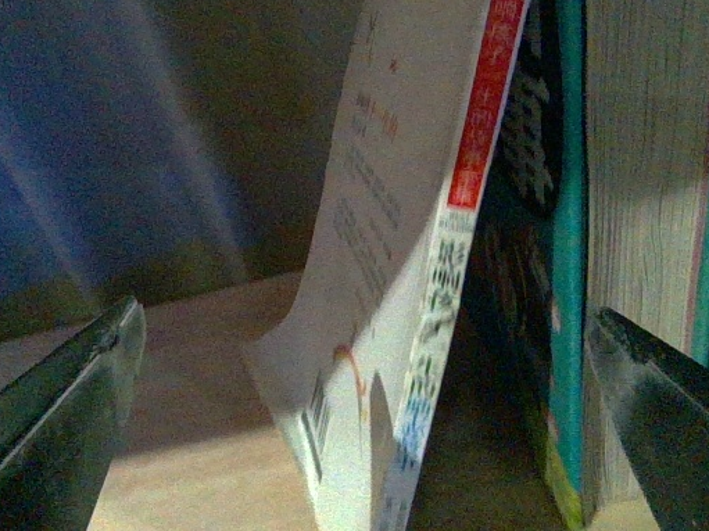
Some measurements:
Question: Left or right of the claw is the teal-edged book located at x=566, y=214?
Answer: Right.

Question: Is the white book located at x=393, y=282 sitting left or right of the fingertips?
Answer: Right.

Question: How much more must the gripper move forward for its fingers to be level with the white book located at x=393, y=282 (mm)?
Answer: Roughly 40 millimetres.

Question: how far forward must the claw go to be level with the teal-edged book located at x=566, y=214
Use mm.
Answer: Roughly 36 millimetres.

